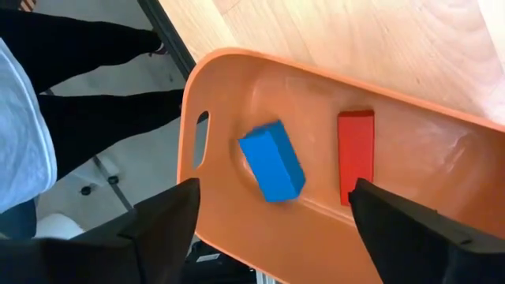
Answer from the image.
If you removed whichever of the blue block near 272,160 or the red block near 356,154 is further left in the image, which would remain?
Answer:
The red block
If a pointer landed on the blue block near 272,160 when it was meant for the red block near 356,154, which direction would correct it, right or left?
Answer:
Right
